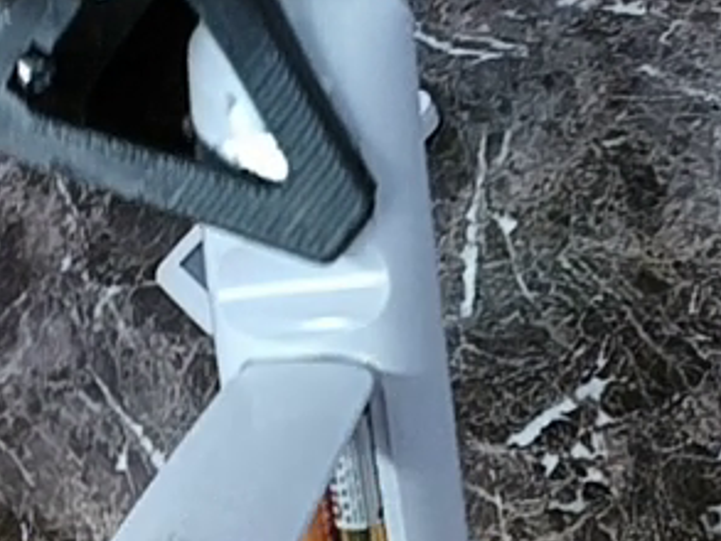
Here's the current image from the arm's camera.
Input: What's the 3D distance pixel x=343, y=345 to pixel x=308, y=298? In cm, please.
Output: 1.0 centimeters.
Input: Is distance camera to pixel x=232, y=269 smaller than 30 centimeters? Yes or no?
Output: Yes.
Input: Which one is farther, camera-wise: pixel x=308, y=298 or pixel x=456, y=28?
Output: Pixel x=456, y=28.
